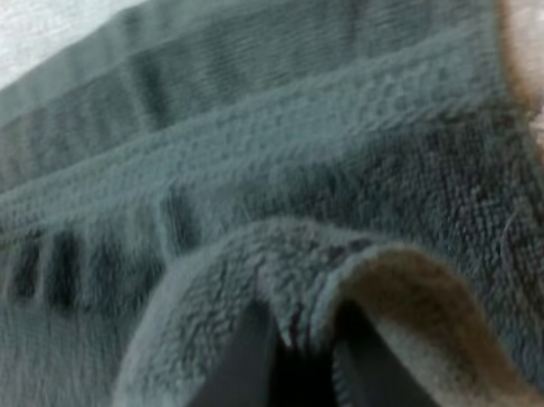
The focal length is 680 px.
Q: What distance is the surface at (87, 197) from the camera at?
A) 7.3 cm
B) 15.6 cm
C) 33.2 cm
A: C
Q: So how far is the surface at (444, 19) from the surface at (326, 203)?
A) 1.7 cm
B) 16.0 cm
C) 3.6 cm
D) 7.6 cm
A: D
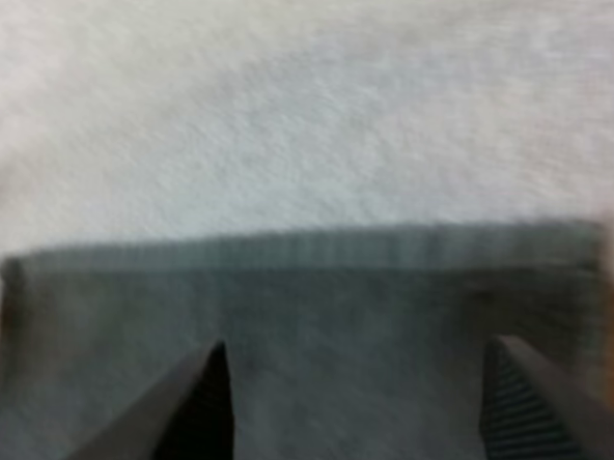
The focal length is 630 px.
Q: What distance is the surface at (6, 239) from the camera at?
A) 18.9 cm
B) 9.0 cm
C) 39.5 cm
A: C
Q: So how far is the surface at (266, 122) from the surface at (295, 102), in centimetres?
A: 1.7 cm
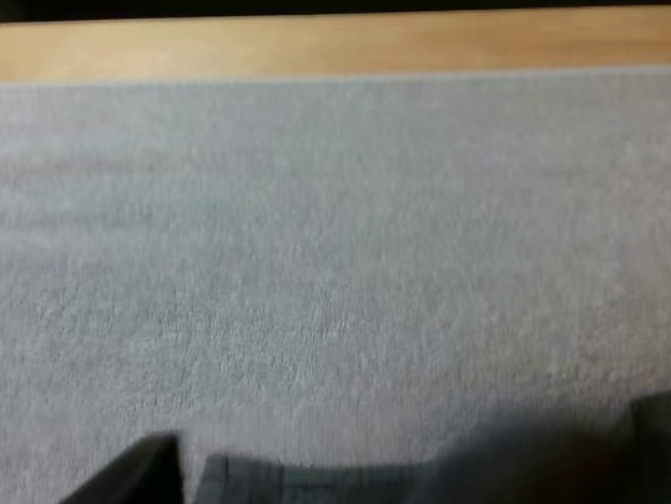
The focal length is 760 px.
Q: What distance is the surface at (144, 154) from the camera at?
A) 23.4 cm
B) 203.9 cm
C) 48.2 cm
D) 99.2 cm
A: C
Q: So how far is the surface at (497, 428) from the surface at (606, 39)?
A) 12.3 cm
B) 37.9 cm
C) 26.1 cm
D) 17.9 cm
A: C
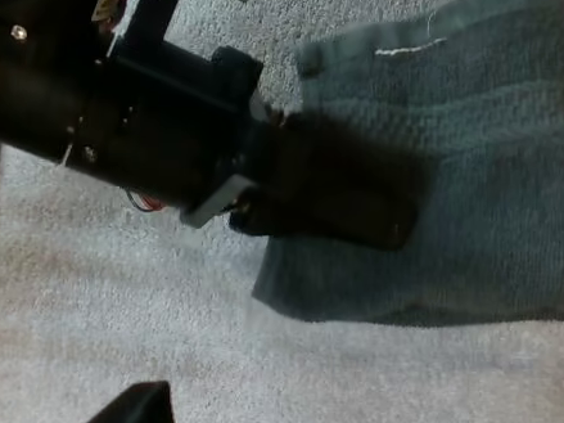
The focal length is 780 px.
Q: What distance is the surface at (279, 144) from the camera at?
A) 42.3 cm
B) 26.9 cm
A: B
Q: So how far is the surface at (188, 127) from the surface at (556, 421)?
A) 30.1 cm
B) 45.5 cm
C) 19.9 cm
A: C
